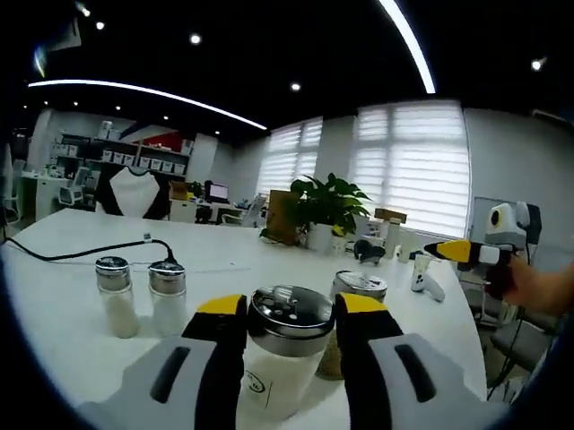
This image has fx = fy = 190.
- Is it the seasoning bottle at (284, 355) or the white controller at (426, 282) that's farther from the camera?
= white controller
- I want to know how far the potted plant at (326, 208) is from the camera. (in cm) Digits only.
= 81.4
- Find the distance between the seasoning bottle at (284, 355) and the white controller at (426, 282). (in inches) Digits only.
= 21.0
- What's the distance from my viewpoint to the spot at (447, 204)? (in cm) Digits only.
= 161.2
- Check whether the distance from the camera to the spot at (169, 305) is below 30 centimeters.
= yes
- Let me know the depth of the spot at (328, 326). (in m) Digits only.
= 0.090
